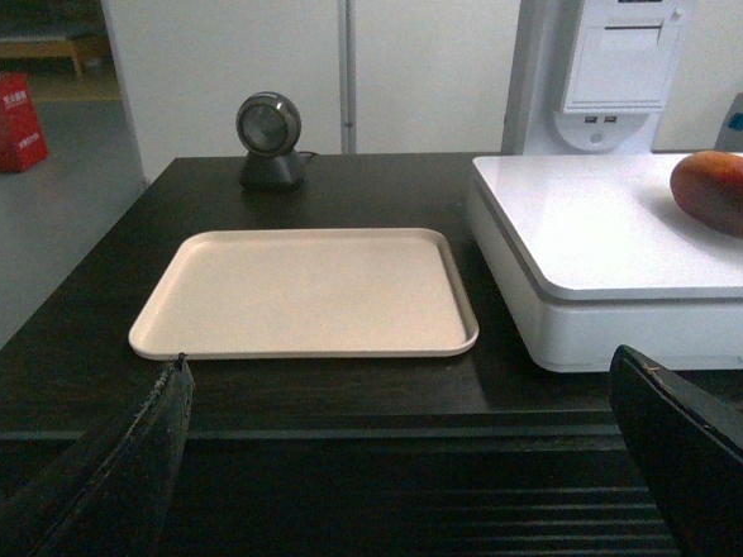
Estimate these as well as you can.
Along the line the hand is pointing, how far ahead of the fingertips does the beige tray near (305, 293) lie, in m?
0.343
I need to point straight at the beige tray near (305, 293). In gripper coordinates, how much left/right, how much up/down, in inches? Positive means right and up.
-2.1, -8.3
